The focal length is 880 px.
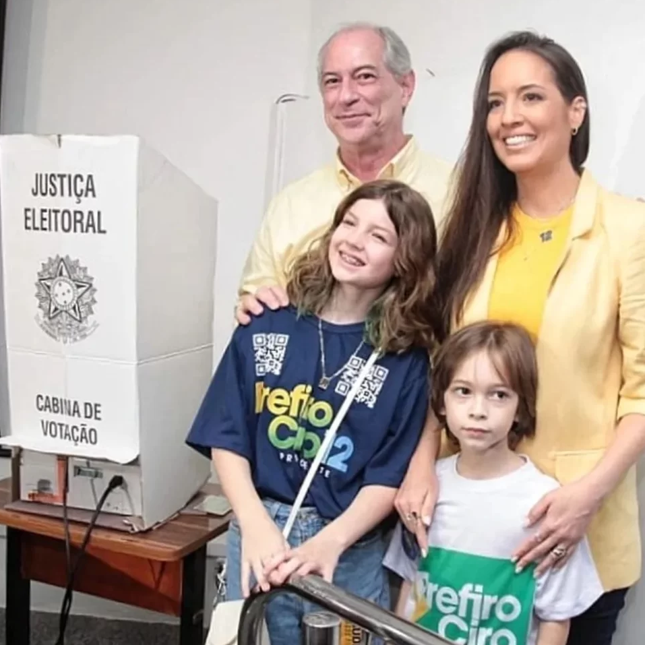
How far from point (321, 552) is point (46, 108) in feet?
5.73

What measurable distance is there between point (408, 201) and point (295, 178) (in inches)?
35.5

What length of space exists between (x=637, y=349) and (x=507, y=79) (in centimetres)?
47

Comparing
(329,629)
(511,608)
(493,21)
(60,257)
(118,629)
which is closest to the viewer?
(329,629)

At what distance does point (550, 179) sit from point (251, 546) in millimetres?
750

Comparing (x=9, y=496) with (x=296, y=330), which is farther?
(x=9, y=496)

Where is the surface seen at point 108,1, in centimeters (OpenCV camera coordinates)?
(-60, -90, 244)

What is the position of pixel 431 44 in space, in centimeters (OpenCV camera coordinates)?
(26, -66, 209)

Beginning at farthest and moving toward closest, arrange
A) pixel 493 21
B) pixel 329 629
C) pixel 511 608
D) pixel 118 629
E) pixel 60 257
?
1. pixel 118 629
2. pixel 493 21
3. pixel 60 257
4. pixel 511 608
5. pixel 329 629

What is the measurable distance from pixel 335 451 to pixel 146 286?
1.63 feet

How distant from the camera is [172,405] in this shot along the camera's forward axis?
1.74m

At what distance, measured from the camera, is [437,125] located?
2.02 metres

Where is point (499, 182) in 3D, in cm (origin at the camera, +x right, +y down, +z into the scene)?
(30, -24, 148)

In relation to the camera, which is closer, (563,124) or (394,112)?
(563,124)

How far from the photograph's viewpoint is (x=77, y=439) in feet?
5.51

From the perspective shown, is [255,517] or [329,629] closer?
[329,629]

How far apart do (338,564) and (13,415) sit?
0.74 meters

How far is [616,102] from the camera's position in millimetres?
1823

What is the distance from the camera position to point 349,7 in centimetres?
222

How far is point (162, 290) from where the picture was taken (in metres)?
1.67

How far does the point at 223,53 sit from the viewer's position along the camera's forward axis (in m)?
2.39

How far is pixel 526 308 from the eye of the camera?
1.40 meters

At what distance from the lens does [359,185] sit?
168cm
